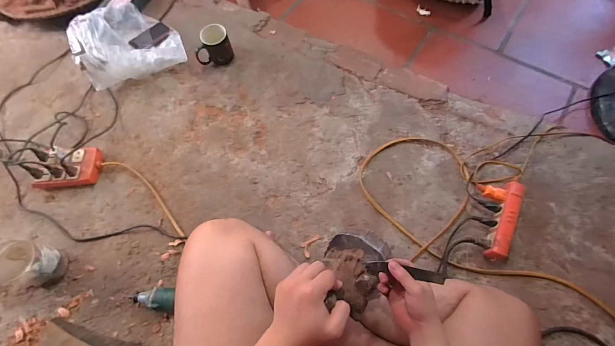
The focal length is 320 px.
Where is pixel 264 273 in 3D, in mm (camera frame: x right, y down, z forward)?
(-76, 178, 562)

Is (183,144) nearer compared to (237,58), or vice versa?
(183,144)

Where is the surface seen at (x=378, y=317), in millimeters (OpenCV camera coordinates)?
(137, 278, 610)

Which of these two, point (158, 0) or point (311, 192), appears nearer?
point (311, 192)

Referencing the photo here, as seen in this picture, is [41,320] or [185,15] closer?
[41,320]

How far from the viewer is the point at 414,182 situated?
2.756 ft

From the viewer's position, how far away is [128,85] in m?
1.02

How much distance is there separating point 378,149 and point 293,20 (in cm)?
66.6

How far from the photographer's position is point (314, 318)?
15.69 inches

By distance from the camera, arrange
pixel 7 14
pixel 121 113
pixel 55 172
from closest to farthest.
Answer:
pixel 55 172 → pixel 121 113 → pixel 7 14

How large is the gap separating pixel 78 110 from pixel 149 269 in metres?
0.58

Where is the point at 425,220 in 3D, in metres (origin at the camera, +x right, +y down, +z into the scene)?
(0.294, 0.118, 0.794)

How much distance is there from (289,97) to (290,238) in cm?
42.5

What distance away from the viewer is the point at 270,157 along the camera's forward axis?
0.89m

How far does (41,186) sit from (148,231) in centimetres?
34.7

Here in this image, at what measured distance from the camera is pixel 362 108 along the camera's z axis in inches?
36.78

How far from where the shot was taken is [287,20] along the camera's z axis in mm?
1216

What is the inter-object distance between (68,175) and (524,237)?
1169 millimetres

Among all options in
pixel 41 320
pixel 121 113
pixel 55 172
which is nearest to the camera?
pixel 41 320

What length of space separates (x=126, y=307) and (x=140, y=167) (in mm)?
370

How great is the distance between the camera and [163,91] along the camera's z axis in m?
1.00

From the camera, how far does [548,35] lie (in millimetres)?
1095

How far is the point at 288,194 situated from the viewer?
2.798 ft
